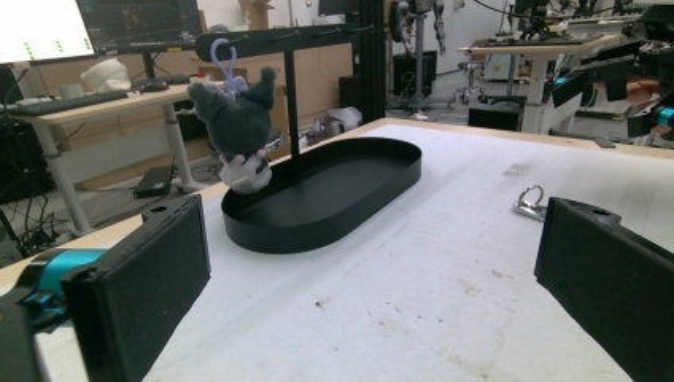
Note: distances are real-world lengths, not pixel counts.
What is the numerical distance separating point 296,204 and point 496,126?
1.953 m

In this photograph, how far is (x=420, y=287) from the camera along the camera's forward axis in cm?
27.1

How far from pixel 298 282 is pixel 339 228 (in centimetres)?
7.2

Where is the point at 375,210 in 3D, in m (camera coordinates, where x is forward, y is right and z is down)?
(0.382, 0.042, 0.022)

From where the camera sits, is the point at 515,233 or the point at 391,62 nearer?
the point at 515,233

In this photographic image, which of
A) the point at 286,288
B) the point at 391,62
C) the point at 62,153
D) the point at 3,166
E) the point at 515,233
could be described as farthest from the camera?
the point at 391,62

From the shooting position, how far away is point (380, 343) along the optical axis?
0.226 meters

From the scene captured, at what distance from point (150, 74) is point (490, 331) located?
2020 mm

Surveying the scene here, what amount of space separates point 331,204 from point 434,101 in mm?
3477

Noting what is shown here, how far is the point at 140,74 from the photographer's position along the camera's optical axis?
1.883 m

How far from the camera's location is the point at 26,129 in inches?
78.97

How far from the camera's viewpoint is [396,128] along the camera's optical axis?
70.3 cm

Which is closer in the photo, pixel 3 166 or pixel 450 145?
pixel 450 145

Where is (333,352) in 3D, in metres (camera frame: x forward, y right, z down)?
(0.221, -0.003, 0.104)

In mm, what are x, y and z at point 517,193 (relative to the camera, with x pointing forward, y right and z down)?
(408, 214, 3)

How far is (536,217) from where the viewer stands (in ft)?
1.154

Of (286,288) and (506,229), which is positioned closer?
(286,288)

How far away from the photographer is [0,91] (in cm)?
129.0

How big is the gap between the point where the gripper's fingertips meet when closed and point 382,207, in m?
0.281

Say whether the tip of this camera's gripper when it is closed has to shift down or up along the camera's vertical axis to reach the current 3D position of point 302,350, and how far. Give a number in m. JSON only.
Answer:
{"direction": "down", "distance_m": 0.096}

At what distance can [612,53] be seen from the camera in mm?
364

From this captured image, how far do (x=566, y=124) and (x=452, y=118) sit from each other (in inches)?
42.02

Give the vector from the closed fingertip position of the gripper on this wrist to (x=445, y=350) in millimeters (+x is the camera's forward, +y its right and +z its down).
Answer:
(103, 59, 93)

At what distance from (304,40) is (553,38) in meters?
2.001

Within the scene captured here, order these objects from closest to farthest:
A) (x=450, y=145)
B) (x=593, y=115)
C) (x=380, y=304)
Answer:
1. (x=380, y=304)
2. (x=450, y=145)
3. (x=593, y=115)

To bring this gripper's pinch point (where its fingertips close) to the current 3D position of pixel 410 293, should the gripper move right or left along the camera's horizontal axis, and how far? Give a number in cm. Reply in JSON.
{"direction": "right", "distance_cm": 4.7}

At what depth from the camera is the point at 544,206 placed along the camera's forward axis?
375 millimetres
